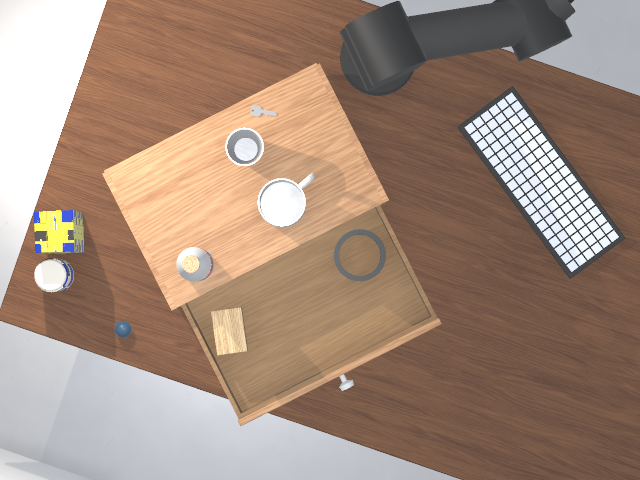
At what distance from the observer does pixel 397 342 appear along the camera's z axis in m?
4.526

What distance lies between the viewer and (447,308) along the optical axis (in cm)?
473.5

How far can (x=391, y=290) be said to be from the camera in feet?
15.148

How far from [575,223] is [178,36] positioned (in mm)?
829

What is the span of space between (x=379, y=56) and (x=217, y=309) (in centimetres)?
56.8

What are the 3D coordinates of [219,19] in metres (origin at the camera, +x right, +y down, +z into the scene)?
(-0.190, -0.417, 4.744)

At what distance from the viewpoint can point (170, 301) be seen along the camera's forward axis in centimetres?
451.4

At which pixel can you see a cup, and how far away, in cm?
[244, 146], 451.5 cm

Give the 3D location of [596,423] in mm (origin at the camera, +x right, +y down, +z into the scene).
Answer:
(522, 346, 4732)

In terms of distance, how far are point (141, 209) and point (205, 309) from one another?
0.236 metres

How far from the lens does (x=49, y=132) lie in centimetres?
534.5

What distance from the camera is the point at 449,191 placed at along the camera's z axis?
4739 millimetres

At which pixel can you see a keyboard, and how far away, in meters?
[541, 182], 4.725 meters

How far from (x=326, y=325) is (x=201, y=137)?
0.421m

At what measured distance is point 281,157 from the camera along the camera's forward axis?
14.824ft

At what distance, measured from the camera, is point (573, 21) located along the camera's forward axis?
5.349 metres
